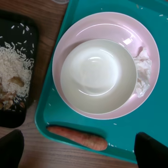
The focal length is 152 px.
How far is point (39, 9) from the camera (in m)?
0.255
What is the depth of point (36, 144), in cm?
31.9
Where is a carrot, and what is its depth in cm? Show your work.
Pixel: (77, 136)
Edge pixels: (48, 127), (106, 146)
Size in pixels = √((106 − 48)² + (146 − 127)²) = 61 px
Actual size ≈ 12.2 cm
Distance = focal length × actual size ÷ size in pixels = 152 × 12.2 ÷ 61 = 30.4 cm
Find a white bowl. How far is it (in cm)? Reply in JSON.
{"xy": [98, 76], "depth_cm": 28.0}
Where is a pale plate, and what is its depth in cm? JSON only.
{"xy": [69, 38], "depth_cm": 25.2}
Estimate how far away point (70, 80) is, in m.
0.273
